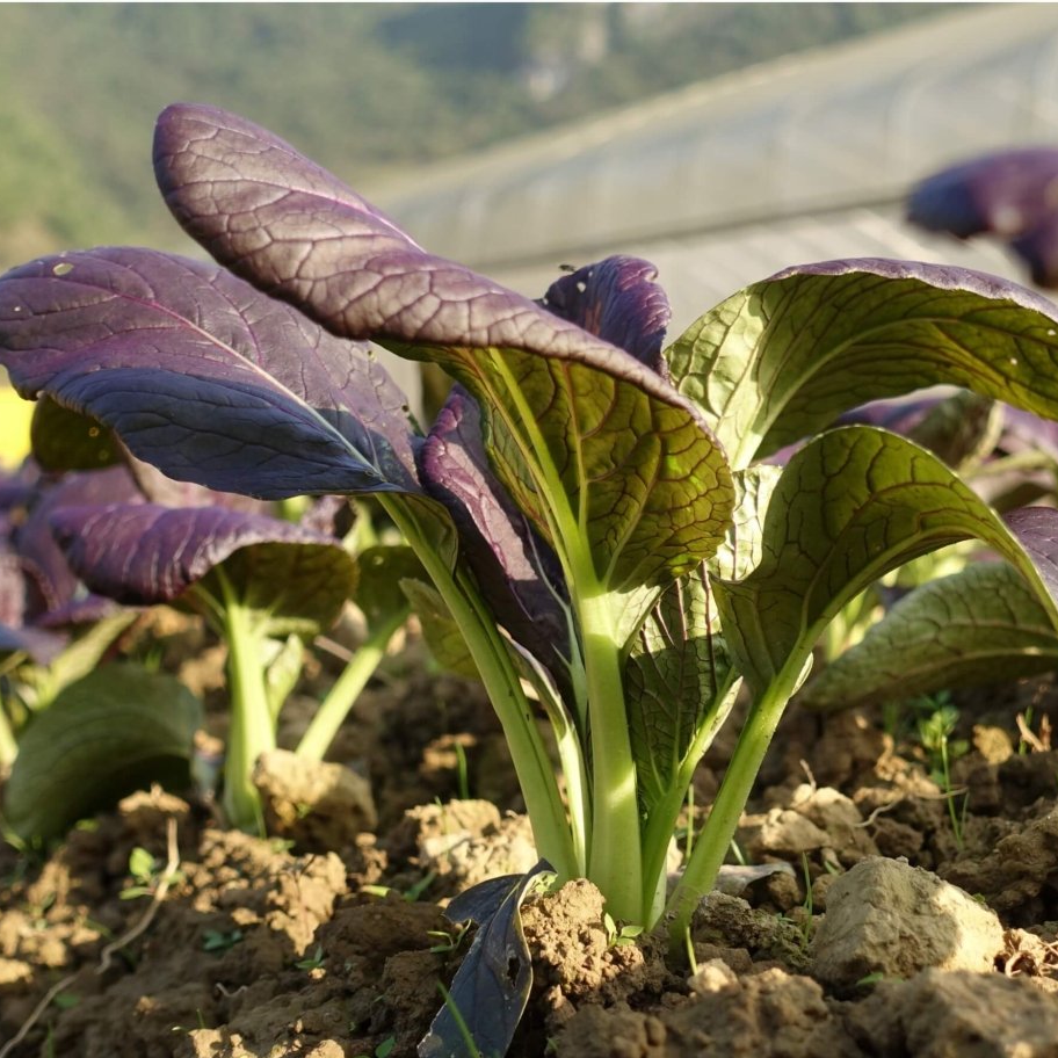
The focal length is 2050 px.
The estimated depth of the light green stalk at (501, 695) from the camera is 503 mm.
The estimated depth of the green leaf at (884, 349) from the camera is 496 mm.
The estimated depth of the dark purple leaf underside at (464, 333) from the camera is 400 mm.
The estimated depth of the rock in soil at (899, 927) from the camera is 453 mm.
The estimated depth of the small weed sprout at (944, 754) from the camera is 582 mm.
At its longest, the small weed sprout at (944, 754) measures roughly 46 mm.
